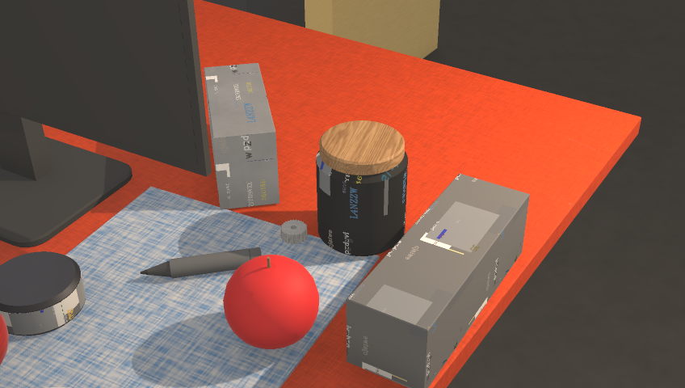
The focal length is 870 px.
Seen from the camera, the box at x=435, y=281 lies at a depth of 72.8 cm.
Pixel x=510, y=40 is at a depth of 286.8 cm.
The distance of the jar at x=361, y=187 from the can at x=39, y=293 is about 30.2 cm.
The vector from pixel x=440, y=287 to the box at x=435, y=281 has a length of 0.8 cm.
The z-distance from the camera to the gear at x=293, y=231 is 88.3 cm.
